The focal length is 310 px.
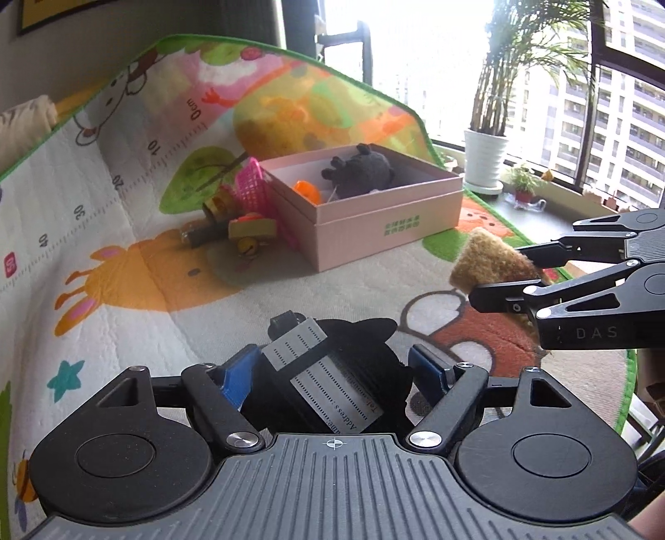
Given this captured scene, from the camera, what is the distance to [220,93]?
0.469 metres

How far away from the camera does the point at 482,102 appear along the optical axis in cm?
158.4

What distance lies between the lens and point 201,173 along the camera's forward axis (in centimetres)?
49.6

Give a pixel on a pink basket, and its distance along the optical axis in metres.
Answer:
(249, 186), 0.367 metres

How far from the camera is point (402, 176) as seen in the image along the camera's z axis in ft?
1.417

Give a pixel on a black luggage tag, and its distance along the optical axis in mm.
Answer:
(332, 374), 133 mm

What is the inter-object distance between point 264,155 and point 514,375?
48.8cm

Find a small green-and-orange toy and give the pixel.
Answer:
(252, 228)

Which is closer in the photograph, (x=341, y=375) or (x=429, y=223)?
(x=341, y=375)

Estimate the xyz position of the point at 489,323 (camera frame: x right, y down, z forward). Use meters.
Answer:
(0.131, 0.041, 0.235)

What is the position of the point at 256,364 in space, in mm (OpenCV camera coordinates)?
(-34, 40, 130)

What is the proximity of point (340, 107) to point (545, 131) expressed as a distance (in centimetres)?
199.8

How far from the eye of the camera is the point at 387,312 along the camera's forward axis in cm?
25.7

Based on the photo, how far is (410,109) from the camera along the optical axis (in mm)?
553

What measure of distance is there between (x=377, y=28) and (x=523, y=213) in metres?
2.178

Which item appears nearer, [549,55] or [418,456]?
[418,456]

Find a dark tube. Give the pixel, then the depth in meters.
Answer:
[199, 236], 0.357 meters

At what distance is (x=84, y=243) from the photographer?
40.4 cm

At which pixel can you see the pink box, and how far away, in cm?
(374,220), 30.0 cm

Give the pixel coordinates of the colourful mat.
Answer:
(124, 269)

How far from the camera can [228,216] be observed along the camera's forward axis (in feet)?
1.221

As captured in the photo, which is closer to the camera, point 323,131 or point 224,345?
point 224,345

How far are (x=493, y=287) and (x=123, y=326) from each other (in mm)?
298
